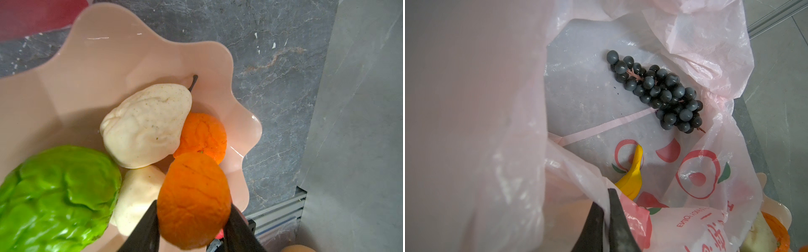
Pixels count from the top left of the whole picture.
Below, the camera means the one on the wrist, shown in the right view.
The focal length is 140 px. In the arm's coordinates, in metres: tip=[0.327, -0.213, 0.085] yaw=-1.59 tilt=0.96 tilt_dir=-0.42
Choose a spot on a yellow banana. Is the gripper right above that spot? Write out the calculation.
Yellow banana: pixel (633, 176)
Going straight down, the gripper lands at: (572, 196)
Gap right in the image ≈ 0.071 m
Gap up in the image ≈ 0.019 m
Image right, in the arm's axes = (cos(yaw), sin(yaw)) = (cos(-1.59), sin(-1.59)) = (-0.019, -1.000)
Image up, in the arm's axes = (-sin(yaw), cos(yaw)) = (1.000, -0.019)
Move = gap right · image right + gap up · image up = 0.071 · (-0.019, -1.000) + 0.019 · (1.000, -0.019) = (0.018, -0.071) m
Goal = tip + move = (0.327, -0.213) + (0.018, -0.071) = (0.345, -0.284) m
Length of the move = √(0.018² + (-0.071)²) = 0.073 m
Lined up (within 0.02 m)? 0.073 ≥ 0.02, so no
